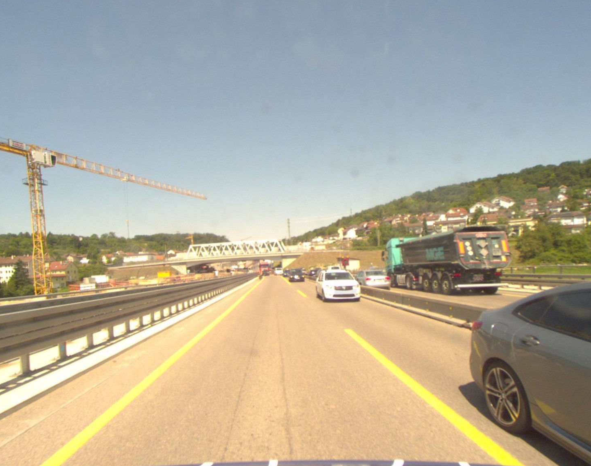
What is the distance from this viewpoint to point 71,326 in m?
6.22

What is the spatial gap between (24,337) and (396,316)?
418 inches

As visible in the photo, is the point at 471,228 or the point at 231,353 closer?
the point at 231,353

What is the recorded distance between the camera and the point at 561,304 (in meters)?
3.23

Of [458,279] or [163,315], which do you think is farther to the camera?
[458,279]

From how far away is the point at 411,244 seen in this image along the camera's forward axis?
23.7 meters

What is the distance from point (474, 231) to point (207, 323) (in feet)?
48.6

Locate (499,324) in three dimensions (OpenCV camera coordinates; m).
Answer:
(2.01, 0.92, 3.72)

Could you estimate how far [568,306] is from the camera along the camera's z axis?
3.14m

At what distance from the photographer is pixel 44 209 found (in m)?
67.1

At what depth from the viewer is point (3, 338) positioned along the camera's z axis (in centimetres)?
465

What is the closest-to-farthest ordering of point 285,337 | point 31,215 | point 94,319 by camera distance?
1. point 94,319
2. point 285,337
3. point 31,215

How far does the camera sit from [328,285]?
1811 centimetres

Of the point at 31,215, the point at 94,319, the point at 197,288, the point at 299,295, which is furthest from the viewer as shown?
the point at 31,215

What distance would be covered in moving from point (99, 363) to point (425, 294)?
18629 mm

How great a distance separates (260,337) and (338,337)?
1.95 metres

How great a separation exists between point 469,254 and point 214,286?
13.6 meters

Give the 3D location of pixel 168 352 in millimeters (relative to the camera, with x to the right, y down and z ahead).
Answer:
(-2757, 2589, 7628)

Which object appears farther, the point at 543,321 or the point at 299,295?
the point at 299,295

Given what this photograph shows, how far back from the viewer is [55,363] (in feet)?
20.5

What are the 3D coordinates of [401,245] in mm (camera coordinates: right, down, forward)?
(7014, 923, 25332)

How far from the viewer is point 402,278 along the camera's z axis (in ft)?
83.6

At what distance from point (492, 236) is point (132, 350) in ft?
53.4
